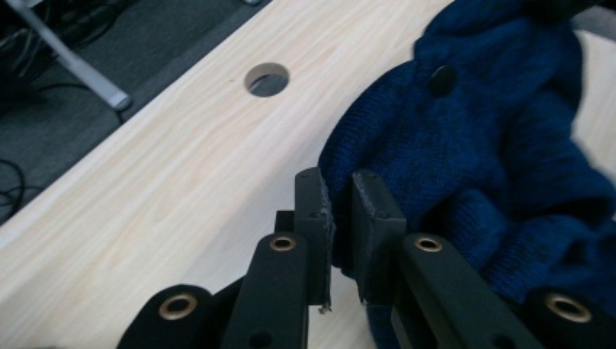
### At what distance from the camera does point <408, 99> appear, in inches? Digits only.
4.6

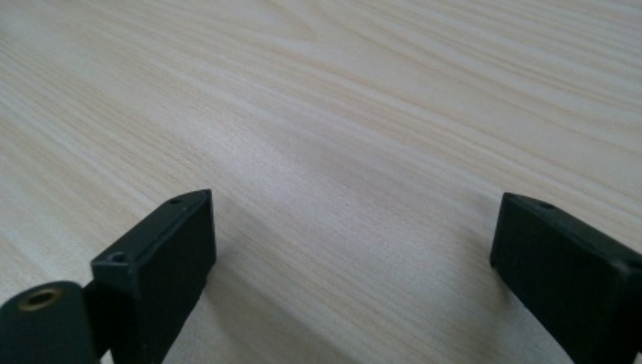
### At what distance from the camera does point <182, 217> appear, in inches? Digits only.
2.8

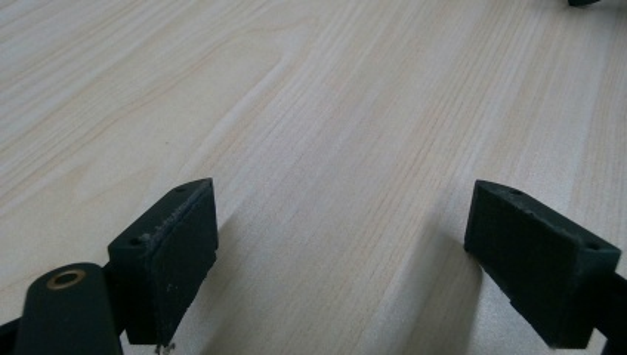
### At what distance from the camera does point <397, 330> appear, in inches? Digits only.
3.6

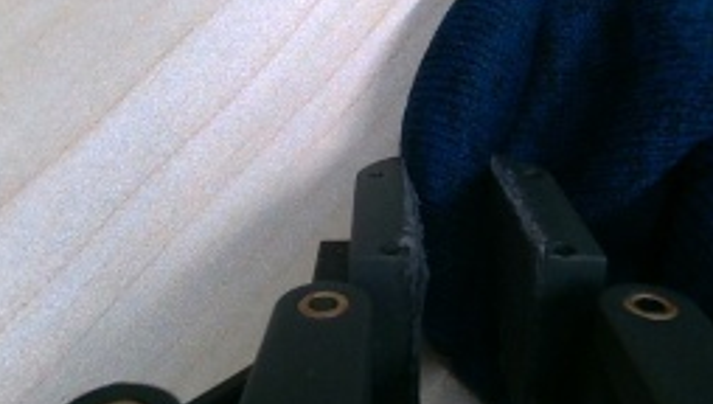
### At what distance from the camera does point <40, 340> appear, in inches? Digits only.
4.2

